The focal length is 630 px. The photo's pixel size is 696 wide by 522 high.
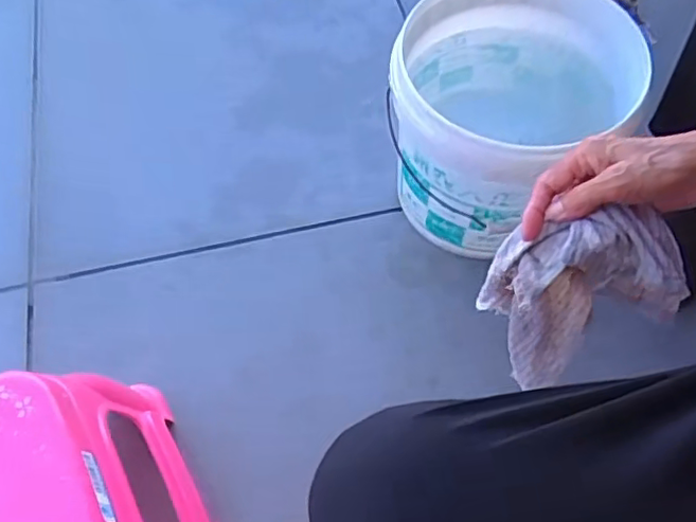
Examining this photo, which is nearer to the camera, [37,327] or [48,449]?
[48,449]

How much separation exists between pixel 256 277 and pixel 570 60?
1.530ft

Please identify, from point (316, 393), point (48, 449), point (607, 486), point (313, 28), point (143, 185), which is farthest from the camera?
point (313, 28)

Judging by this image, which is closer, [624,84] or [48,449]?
[48,449]

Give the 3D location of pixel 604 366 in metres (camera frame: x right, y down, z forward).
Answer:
(0.300, 0.124, 0.750)

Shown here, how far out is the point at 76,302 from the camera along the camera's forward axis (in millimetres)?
775

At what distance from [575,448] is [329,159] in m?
0.661

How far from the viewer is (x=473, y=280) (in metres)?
0.799

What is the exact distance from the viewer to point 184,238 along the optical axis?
80.8 cm

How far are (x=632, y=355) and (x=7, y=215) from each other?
0.824 metres

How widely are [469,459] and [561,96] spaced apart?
0.635 m

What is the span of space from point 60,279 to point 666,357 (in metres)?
0.744

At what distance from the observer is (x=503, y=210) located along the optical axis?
68.7 cm

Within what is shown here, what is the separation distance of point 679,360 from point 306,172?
0.526 metres

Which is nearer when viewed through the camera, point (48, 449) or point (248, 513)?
point (48, 449)

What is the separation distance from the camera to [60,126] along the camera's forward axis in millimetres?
877

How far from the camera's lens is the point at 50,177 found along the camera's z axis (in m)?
0.851

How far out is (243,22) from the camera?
0.958 metres

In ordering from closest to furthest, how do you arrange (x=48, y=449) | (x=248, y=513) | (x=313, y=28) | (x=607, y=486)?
(x=607, y=486)
(x=48, y=449)
(x=248, y=513)
(x=313, y=28)

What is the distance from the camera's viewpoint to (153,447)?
0.620m

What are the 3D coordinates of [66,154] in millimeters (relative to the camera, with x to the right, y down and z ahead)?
(-399, -151, 868)

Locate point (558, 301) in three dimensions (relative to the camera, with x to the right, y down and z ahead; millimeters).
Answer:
(174, 33, 524)

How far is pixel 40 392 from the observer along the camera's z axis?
0.484 metres
